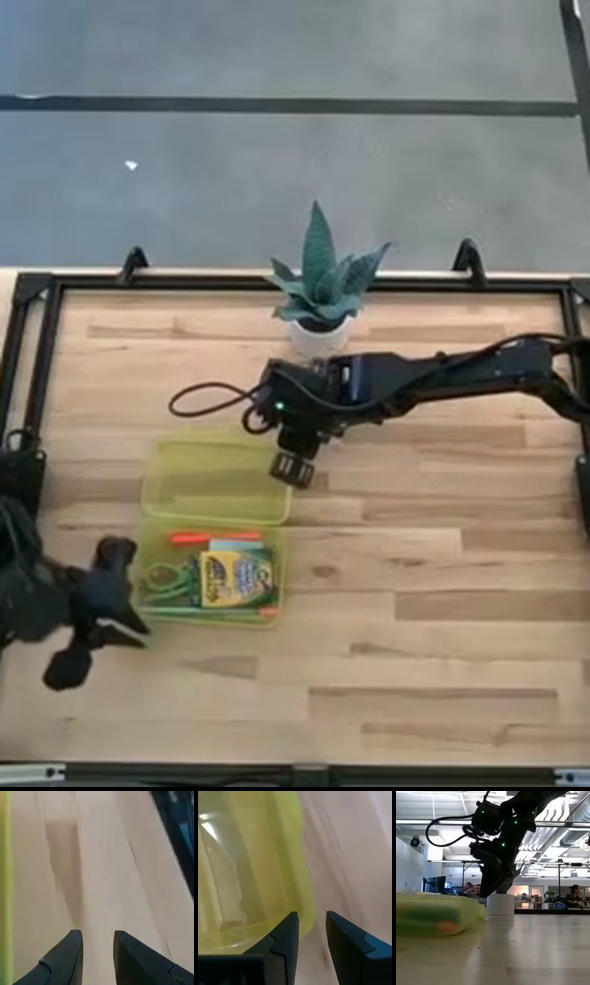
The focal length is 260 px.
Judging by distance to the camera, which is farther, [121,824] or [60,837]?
[121,824]

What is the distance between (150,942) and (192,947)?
0.144 feet

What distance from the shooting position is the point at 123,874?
0.835 feet

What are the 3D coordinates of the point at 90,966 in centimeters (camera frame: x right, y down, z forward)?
(-0.5, 6.1, 19.9)

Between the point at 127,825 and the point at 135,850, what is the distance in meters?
0.032

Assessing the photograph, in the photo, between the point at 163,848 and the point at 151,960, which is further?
the point at 163,848

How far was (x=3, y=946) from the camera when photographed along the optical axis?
18.1 centimetres

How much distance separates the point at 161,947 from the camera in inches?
9.08

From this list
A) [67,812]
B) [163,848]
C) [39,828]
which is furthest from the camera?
[163,848]

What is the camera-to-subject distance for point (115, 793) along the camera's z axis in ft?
1.011

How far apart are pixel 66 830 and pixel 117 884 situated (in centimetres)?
7.2

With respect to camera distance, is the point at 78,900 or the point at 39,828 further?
the point at 39,828

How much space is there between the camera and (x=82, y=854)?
248 millimetres

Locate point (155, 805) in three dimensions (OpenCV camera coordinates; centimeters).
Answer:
(6.9, -9.9, 32.2)

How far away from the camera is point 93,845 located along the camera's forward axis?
10.15 inches

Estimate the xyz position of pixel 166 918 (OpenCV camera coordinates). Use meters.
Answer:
(0.064, 0.028, 0.248)

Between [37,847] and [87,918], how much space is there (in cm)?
7.8

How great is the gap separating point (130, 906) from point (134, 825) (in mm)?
100

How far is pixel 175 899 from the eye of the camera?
0.262m

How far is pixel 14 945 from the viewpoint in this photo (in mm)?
185

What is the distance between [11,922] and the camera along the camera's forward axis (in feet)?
0.629

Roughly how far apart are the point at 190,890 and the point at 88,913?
0.389 feet

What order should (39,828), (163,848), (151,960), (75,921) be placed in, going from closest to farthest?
(151,960) < (75,921) < (39,828) < (163,848)
